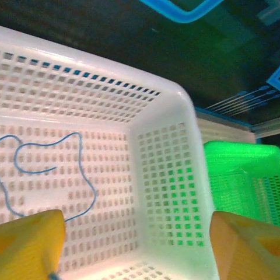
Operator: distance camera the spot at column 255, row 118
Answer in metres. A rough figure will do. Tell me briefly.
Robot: 0.67 m or so.
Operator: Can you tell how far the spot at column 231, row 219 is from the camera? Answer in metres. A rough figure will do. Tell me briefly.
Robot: Close to 0.08 m.
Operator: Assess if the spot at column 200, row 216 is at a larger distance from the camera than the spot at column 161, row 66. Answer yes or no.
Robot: No
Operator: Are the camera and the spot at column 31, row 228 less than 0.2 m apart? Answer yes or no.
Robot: Yes
